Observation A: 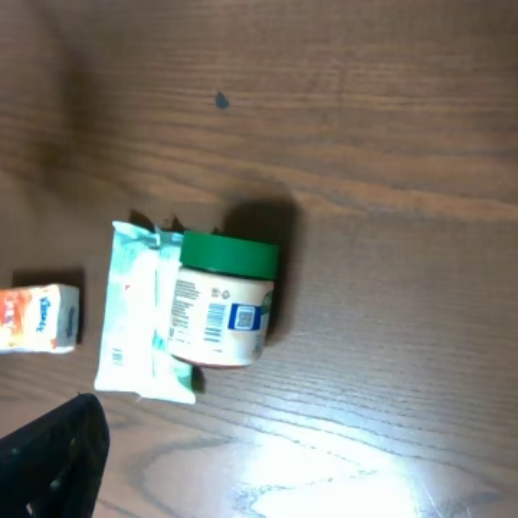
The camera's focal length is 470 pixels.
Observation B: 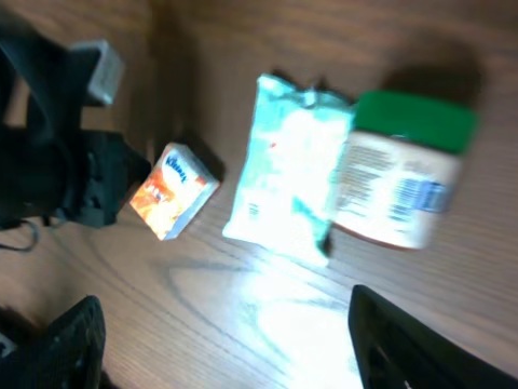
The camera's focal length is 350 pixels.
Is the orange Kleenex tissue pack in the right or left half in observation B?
Left
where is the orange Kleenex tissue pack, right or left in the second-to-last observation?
Left
